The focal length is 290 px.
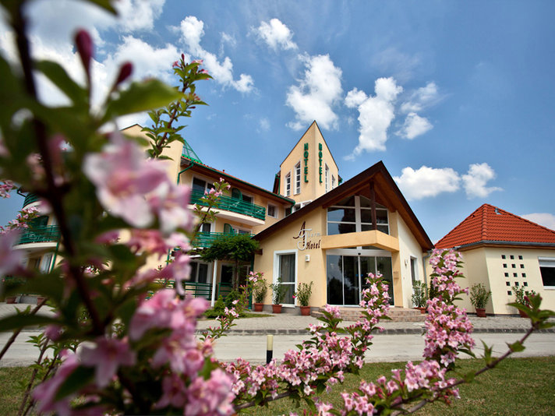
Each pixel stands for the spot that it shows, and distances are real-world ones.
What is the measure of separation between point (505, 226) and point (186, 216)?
18.8 metres

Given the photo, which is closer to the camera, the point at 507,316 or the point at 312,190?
the point at 507,316

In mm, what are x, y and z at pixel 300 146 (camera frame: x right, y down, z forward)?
(1640, -4268, 20130)

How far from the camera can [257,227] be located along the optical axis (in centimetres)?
1907

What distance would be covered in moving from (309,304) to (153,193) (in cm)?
1275

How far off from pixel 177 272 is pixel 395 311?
12.2 metres

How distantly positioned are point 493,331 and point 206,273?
42.3ft

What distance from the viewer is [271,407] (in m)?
3.34

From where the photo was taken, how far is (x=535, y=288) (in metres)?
12.6

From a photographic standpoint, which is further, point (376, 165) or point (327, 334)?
point (376, 165)

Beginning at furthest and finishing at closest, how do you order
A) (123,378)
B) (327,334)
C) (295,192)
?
(295,192) > (327,334) > (123,378)

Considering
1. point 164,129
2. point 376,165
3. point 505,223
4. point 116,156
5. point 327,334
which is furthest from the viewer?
point 505,223

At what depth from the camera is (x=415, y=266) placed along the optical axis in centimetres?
1539

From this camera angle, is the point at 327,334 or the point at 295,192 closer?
the point at 327,334

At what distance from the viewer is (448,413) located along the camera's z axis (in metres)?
3.22

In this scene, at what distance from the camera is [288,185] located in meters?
21.0

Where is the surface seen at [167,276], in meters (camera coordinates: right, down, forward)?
(-0.22, 0.14, 0.59)

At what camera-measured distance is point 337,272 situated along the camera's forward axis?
42.1 feet

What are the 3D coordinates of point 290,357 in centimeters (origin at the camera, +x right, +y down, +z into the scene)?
(9, 97, 186)

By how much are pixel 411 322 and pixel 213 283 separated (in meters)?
9.39

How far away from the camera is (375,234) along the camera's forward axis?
11.7m

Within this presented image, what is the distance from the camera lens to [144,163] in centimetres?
42

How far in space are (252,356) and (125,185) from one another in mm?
5732
